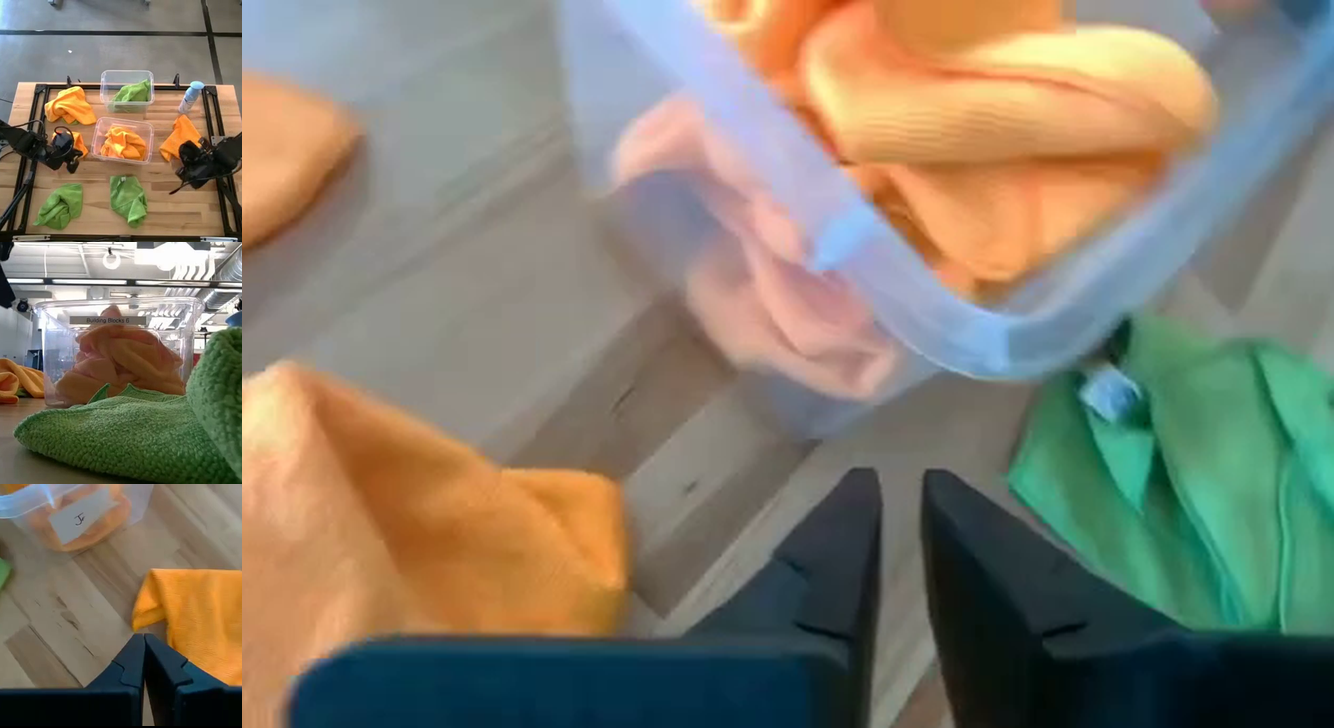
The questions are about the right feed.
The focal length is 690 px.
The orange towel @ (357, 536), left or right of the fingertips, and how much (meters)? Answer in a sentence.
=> The lateral move that lines the hand up with the orange towel @ (357, 536) is 0.138 m left.
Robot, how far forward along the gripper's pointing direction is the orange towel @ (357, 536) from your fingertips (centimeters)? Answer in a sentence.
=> The orange towel @ (357, 536) lies ahead of the gripper tips, along the gripper axis, by 5.6 cm.
